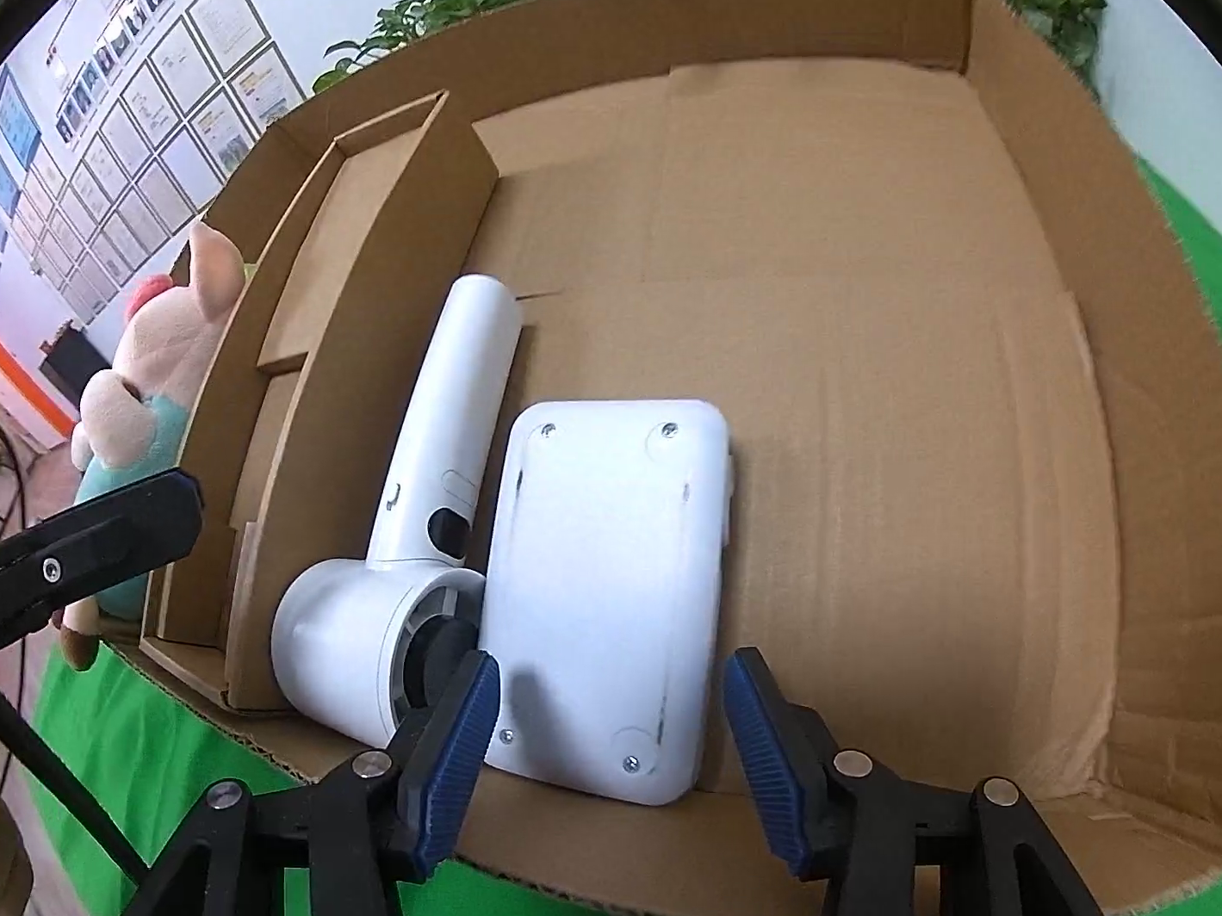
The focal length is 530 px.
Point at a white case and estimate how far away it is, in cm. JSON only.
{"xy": [611, 521], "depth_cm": 12.8}
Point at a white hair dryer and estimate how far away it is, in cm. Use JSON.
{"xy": [357, 626], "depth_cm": 12.2}
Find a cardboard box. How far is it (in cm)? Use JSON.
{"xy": [821, 199], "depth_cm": 15.4}
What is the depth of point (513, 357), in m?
0.176
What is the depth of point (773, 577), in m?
0.132
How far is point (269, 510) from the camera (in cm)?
13.3
